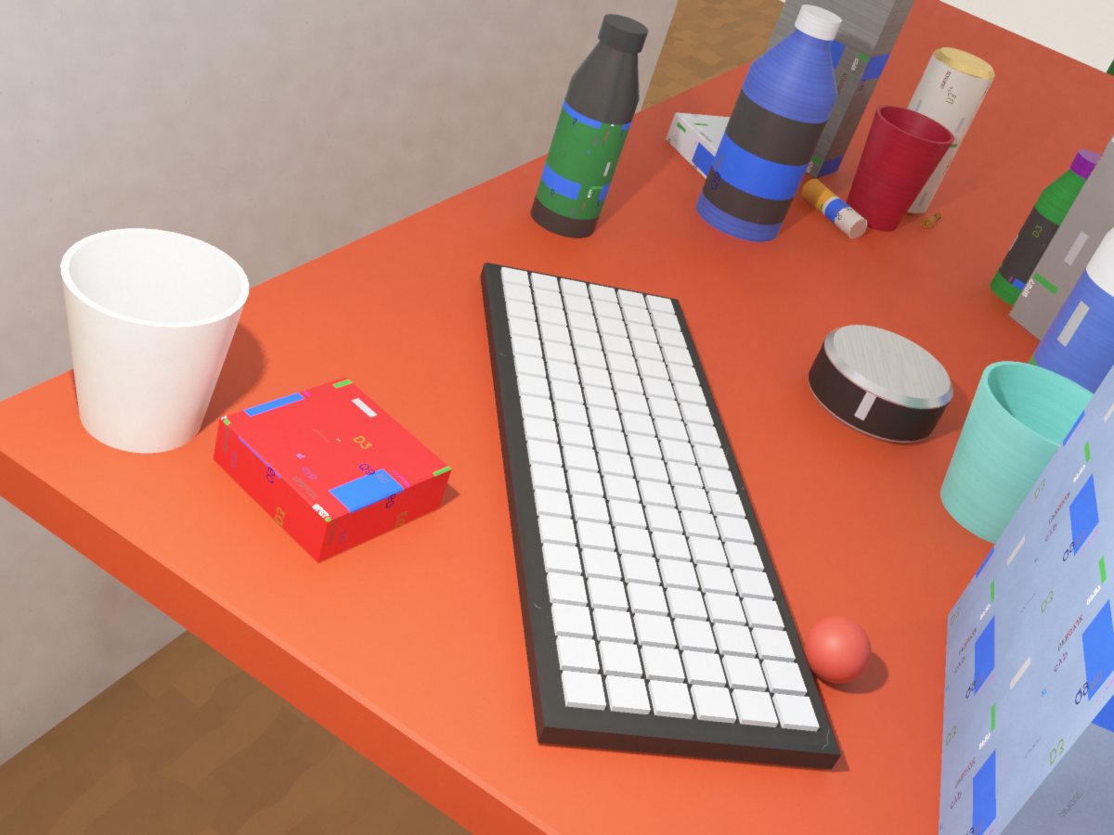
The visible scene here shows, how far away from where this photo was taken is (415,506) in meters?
0.57

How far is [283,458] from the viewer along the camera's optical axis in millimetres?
544

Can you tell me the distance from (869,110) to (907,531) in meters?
0.72

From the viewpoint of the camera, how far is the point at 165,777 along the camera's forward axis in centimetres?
144.6

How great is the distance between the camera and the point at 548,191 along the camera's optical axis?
841mm

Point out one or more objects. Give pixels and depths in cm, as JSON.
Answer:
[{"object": "can", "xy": [880, 384], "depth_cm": 73.6}, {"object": "battery", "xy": [834, 209], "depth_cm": 99.8}]

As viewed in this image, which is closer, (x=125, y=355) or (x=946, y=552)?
(x=125, y=355)

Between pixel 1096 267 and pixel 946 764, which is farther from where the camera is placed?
pixel 1096 267

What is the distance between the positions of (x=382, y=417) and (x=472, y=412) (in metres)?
0.08

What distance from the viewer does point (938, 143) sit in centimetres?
97.0

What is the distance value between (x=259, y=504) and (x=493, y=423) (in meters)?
0.15

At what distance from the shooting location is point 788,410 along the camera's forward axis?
751 mm

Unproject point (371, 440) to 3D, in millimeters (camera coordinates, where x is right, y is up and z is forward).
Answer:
(-86, -11, 572)

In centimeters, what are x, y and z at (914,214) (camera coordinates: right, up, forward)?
(31.0, 17.6, 107.0)

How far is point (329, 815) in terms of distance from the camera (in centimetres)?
146.8

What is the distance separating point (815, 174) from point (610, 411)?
501mm

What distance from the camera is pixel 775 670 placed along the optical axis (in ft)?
1.77

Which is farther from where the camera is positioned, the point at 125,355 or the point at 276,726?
the point at 276,726
